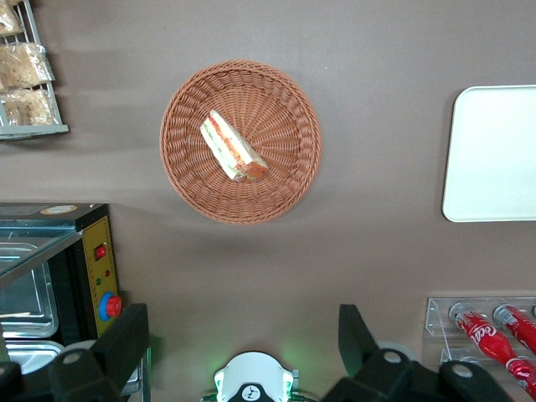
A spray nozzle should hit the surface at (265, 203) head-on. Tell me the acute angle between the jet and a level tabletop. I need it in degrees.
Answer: About 43 deg.
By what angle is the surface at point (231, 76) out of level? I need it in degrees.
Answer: About 60 deg.
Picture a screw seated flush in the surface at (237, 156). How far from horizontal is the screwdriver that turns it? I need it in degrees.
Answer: About 48 deg.
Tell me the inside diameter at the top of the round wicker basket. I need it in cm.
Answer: About 27.4 centimeters.
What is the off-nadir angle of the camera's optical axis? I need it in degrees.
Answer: About 14 deg.
